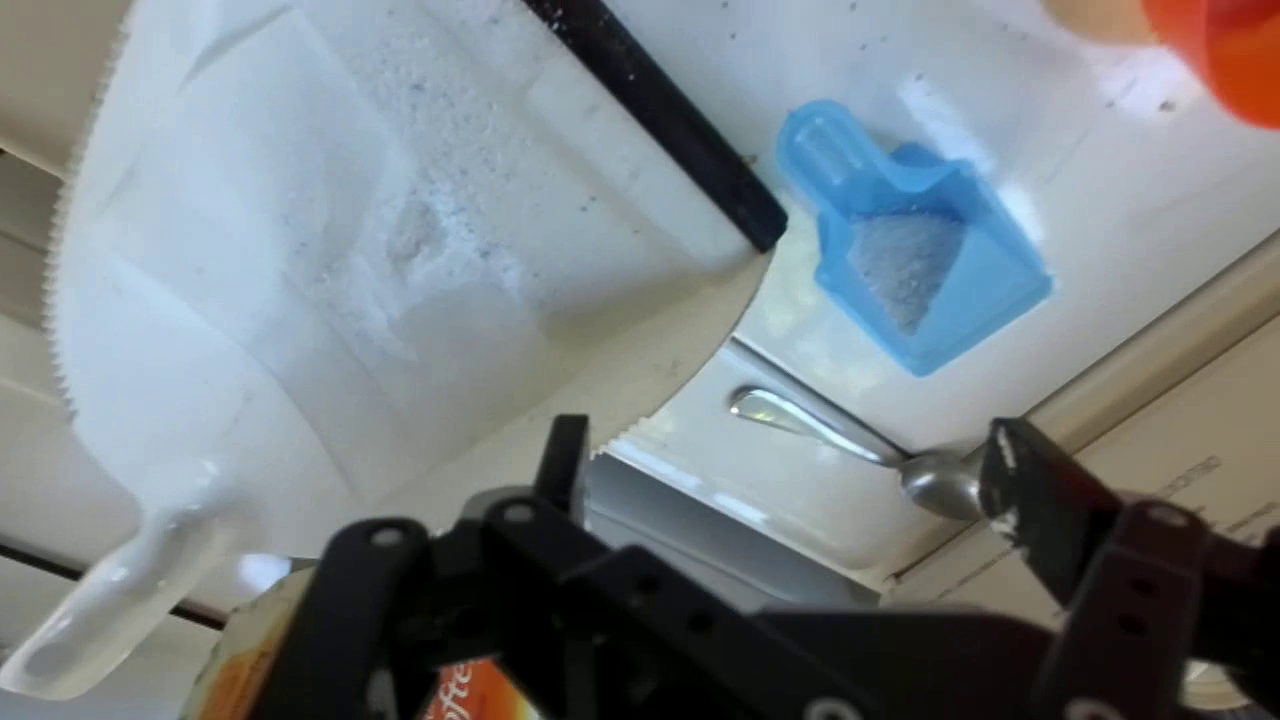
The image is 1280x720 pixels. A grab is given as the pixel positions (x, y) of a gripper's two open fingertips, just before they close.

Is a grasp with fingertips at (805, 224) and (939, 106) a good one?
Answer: Yes

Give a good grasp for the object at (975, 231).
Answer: [[812, 302], [980, 155]]

